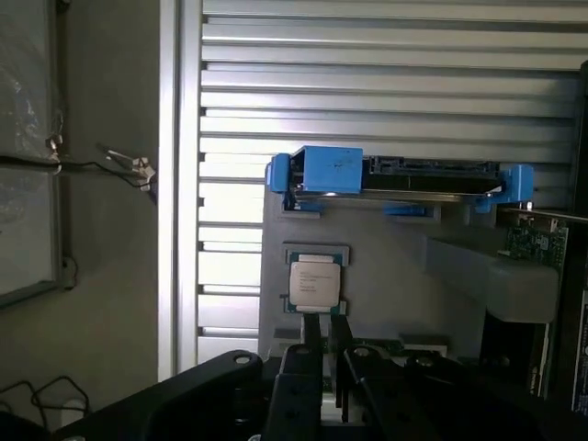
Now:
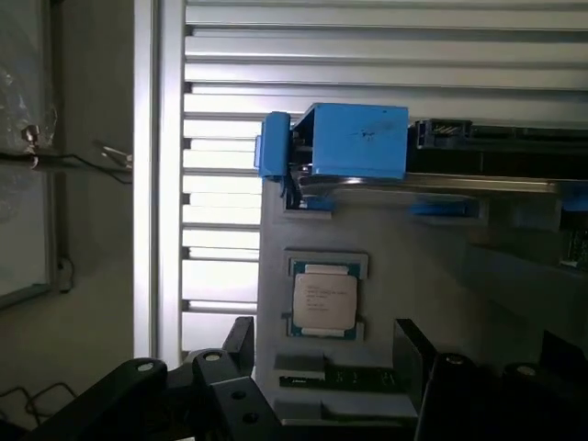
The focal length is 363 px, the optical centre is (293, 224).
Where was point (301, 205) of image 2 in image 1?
[296, 207]
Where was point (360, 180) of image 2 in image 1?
[334, 194]
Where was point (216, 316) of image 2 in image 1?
[226, 298]
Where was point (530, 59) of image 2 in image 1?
[478, 91]
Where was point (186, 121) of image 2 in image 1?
[202, 139]
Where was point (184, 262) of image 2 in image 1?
[200, 253]
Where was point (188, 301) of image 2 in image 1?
[203, 286]
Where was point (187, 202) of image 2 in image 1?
[202, 204]
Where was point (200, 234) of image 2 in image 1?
[213, 231]
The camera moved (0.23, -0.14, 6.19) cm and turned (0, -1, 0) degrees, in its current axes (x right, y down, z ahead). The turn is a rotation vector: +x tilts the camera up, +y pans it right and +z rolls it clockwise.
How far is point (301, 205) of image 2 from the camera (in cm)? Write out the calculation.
Same point in image 1: (296, 207)
Lens distortion: small
Corrected for the turn = (296, 207) rotated by (0, 1, 0) degrees = (302, 207)
Shift in y = 207 − 205 = 2 px, too small to triangulate
Depth by eye ≈ 25.1 cm
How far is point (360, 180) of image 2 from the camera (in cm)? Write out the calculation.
Same point in image 1: (334, 194)
Lens distortion: small
Corrected for the turn = (334, 194) rotated by (0, 1, 0) degrees = (340, 194)
Shift in x = 340 − 360 = -20 px
Pixels from centre = 340 − 293 = 47 px
Depth = (focal length × move right − pixels from centre × move ahead) ÷ shift = (363 × 0.23 − 47 × 6.19) ÷ (-20) = (83.49 − 290.93) ÷ (-20) = -207.44 ÷ (-20) = 10.4 cm
